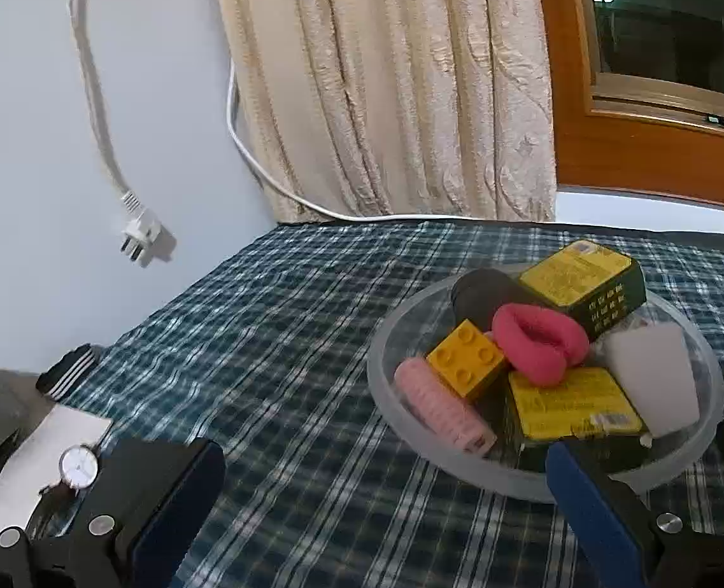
range to point (684, 342)	6.3 inches
less depth (point (489, 59) vs point (298, 207))	point (489, 59)
point (521, 46) range from camera	14.7 inches
depth reading for point (155, 78)	15.6 inches
point (670, 175) depth	15.5 inches
camera depth of point (111, 286)	15.1 inches
range point (489, 59) to point (521, 46)	1.8 inches
